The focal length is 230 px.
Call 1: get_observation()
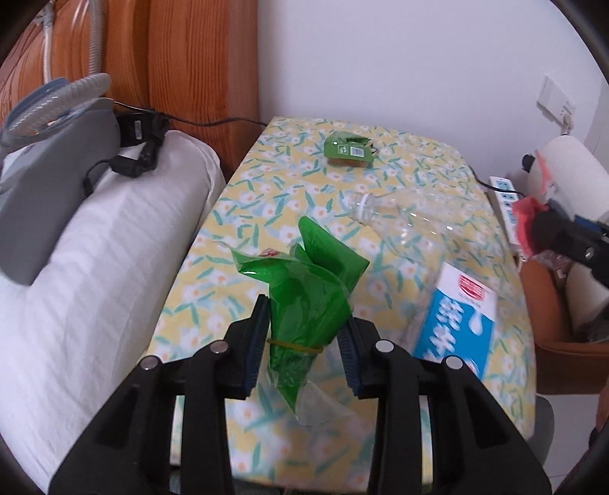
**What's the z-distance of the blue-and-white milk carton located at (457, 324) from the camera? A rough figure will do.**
around 13 centimetres

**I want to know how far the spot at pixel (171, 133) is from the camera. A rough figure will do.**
around 25 centimetres

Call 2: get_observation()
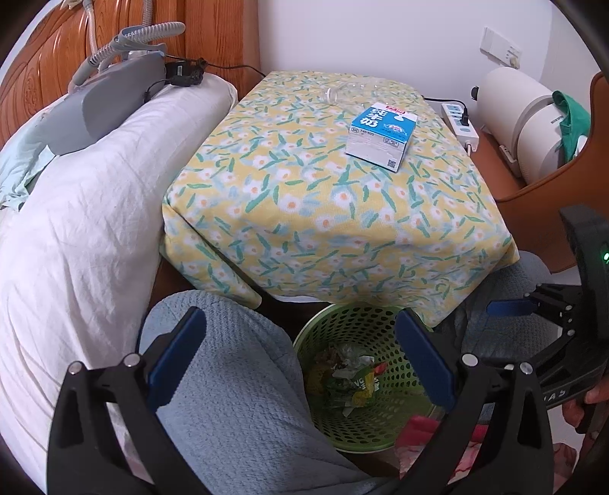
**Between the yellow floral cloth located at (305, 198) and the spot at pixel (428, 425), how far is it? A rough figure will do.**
around 32 centimetres

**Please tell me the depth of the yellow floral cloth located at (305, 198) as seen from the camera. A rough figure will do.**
around 21 centimetres

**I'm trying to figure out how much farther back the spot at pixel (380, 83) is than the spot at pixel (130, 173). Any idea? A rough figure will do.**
around 26 centimetres

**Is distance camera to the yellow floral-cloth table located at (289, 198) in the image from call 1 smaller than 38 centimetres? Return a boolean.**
true

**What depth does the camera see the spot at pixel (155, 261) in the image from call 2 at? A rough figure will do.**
around 22 centimetres

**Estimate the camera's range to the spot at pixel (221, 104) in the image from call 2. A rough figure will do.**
around 34 centimetres

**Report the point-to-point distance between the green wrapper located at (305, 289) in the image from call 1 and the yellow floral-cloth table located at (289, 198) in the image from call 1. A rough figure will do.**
around 17 centimetres

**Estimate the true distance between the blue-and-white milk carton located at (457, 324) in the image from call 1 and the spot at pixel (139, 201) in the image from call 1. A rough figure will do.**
around 29 centimetres

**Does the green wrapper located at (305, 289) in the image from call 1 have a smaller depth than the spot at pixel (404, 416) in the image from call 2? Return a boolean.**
true

